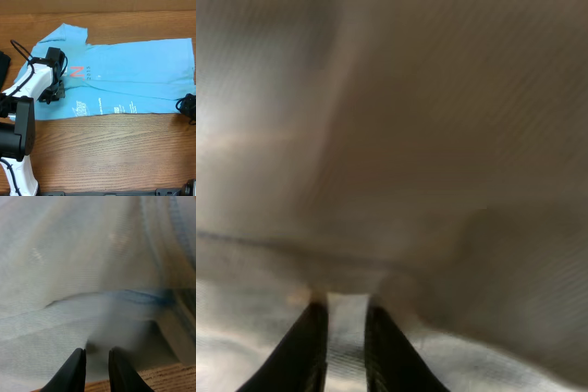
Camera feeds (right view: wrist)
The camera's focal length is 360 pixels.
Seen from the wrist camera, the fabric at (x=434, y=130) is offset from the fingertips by 0.019 metres to the right.
